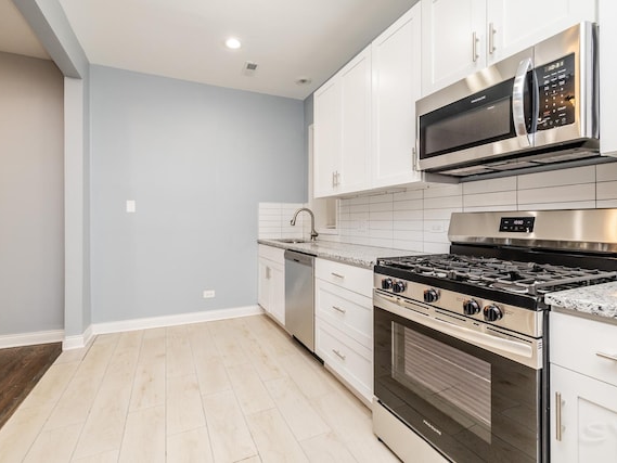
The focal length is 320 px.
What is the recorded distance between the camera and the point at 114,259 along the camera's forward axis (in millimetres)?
3153

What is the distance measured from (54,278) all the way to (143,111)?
1.85 m

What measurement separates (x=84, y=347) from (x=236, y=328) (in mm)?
1331

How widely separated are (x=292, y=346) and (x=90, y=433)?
152 cm

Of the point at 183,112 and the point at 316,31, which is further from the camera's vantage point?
the point at 183,112

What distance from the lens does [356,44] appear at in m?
2.79

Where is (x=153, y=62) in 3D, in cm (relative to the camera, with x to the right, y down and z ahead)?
(-149, -162, 305)

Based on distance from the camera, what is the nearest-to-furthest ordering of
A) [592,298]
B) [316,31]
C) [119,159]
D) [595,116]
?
[592,298] < [595,116] < [316,31] < [119,159]

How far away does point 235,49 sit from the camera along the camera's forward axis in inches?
111

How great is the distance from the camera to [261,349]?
2739mm

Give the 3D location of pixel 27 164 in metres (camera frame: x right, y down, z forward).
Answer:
(-2.60, -0.62, 2.92)

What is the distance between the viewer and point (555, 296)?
0.94 metres

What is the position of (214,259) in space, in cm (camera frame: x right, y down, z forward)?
(-105, 31, 356)

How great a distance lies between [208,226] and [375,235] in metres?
1.85

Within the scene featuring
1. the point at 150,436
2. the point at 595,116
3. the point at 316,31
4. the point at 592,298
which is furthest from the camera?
the point at 316,31

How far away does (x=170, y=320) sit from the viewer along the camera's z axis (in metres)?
3.36

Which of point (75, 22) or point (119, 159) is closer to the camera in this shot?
point (75, 22)

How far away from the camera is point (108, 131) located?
3.12m

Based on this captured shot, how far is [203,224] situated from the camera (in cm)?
350

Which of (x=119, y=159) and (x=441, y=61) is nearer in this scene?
(x=441, y=61)

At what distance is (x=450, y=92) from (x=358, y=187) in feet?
2.98

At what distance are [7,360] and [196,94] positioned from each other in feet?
9.76

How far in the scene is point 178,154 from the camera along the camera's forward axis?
11.1 feet
